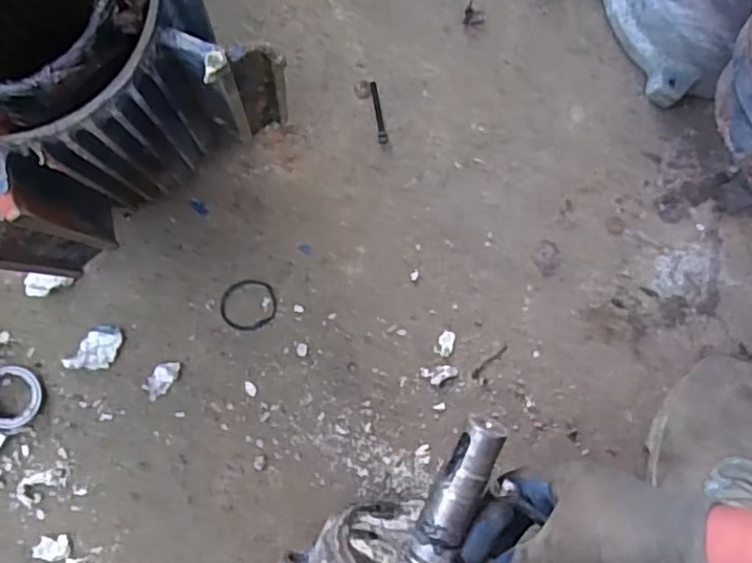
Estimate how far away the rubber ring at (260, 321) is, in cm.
53.5
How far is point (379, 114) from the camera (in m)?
0.530
